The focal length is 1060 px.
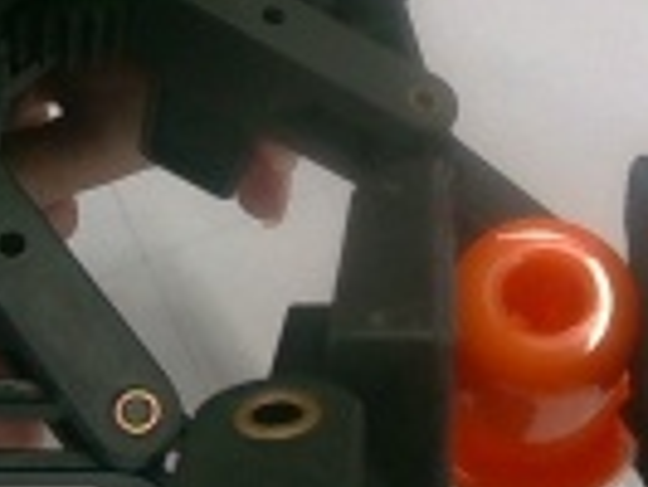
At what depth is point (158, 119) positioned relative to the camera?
160 mm

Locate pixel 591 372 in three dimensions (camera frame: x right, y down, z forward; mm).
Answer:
(23, 11, 88)

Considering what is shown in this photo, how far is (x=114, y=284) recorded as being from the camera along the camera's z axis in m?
0.287

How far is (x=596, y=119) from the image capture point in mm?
299

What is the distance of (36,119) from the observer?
17.7cm

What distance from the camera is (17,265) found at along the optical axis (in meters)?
0.118

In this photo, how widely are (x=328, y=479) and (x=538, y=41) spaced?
0.293 meters

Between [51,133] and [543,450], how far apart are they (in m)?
0.112

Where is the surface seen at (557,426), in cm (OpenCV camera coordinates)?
(2.0, 1.6, 9.1)

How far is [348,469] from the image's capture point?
64 millimetres

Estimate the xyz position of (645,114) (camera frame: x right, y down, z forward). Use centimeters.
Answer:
(9.3, -3.7, 29.6)

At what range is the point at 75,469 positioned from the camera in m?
0.116

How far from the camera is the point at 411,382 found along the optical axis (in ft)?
0.239

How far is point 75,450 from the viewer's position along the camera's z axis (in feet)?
0.384
